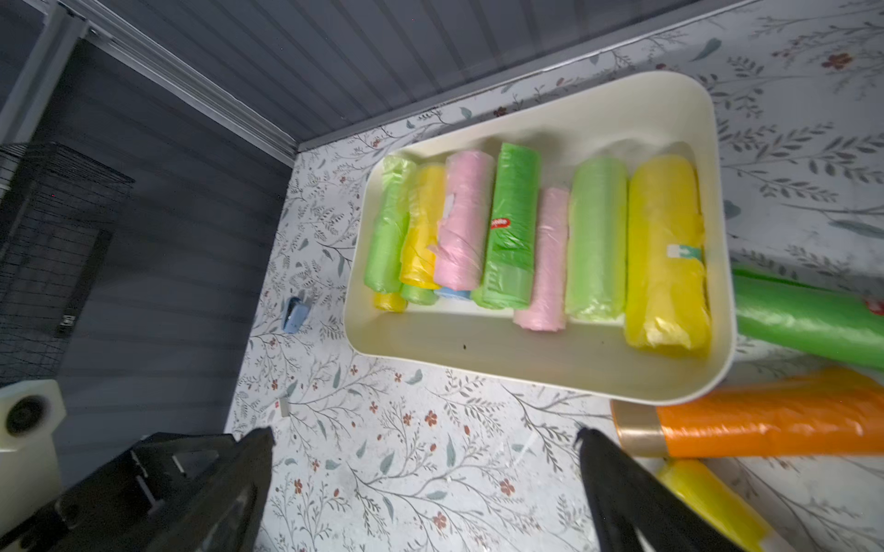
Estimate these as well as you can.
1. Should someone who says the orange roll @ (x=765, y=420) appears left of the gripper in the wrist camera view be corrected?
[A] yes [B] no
A
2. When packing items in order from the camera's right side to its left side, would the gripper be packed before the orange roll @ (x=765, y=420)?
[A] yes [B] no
B
